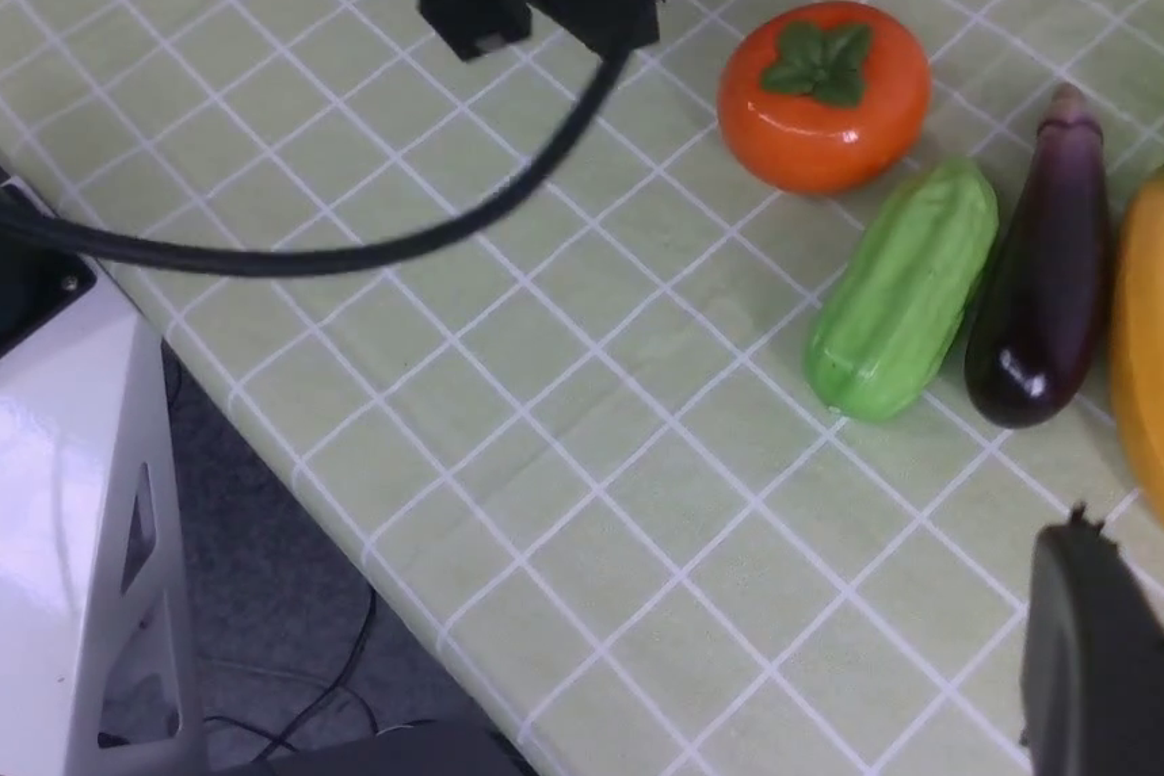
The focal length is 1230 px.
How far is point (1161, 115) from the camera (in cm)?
53.5
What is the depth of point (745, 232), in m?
0.53
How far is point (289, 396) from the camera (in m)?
0.52
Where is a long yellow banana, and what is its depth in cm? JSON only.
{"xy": [1163, 350], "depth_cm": 44.5}
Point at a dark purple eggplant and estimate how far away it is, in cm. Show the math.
Pixel: (1048, 268)
Endpoints: (997, 244), (1112, 280)
Size in pixels = √((1112 − 997)² + (280 − 244)²) = 121 px
True size ≈ 4.4 cm
Distance from the camera = focal length × true size / size in pixels = 1230 × 4.4 / 121 = 44.7 cm
